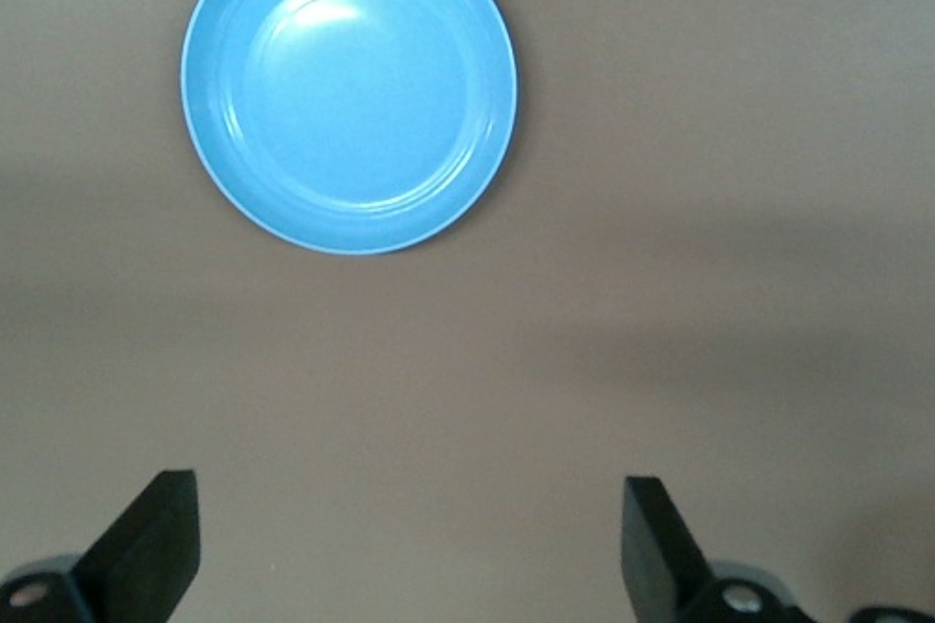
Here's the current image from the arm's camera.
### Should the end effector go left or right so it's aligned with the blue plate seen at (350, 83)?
left

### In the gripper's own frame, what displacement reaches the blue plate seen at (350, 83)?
left 0.056 m / up 0.116 m / forward 0.294 m

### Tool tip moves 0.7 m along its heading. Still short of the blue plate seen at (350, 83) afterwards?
no

